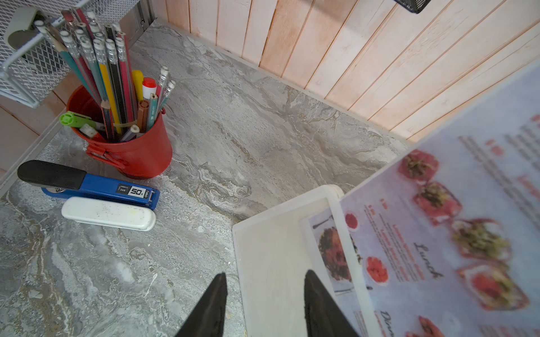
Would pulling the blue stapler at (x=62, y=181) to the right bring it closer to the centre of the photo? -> Yes
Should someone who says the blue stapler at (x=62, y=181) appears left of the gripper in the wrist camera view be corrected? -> No
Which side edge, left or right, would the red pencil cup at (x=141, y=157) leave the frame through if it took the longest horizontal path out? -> Right
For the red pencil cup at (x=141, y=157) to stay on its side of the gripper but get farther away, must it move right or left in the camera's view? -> Left
